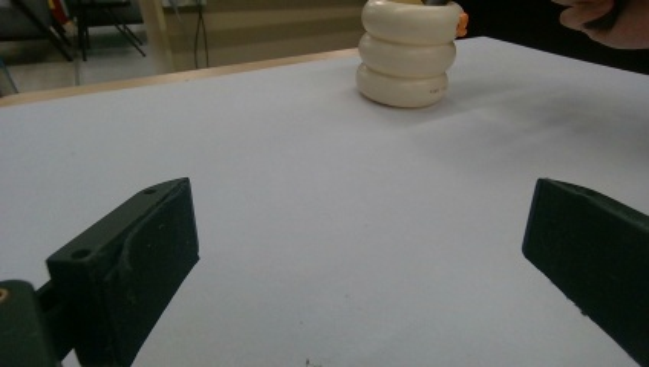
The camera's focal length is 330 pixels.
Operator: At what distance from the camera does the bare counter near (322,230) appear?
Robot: 202 mm
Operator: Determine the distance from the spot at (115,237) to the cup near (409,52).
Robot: 317 mm
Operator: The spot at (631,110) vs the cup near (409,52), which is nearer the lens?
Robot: the cup near (409,52)
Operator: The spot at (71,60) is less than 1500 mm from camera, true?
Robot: no
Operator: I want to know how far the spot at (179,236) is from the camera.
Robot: 83 mm
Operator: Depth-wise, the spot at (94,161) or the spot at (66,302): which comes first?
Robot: the spot at (66,302)
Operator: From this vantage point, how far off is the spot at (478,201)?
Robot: 233 mm
